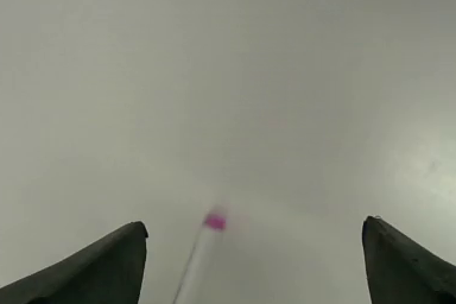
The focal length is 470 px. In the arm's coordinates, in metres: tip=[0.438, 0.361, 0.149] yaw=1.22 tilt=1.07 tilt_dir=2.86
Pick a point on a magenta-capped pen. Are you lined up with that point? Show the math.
Magenta-capped pen: pixel (214, 225)
Where the gripper would land if lowered straight down: (289, 244)
Gap right in the image ≈ -0.042 m
Gap up in the image ≈ 0.011 m
Image right, in the arm's axes = (cos(yaw), sin(yaw)) = (cos(1.22), sin(1.22)) = (0.344, 0.939)
Image up, in the arm's axes = (-sin(yaw), cos(yaw)) = (-0.939, 0.344)
Move = gap right × image right + gap up × image up = -0.042 × (0.344, 0.939) + 0.011 × (-0.939, 0.344) = (-0.025, -0.036) m
Goal = tip + move = (0.438, 0.361) + (-0.025, -0.036) = (0.413, 0.325) m
Distance to move = √((-0.025)² + (-0.036)²) = 0.044 m
Lined up (within 0.02 m)? 0.044 ≥ 0.02, so no
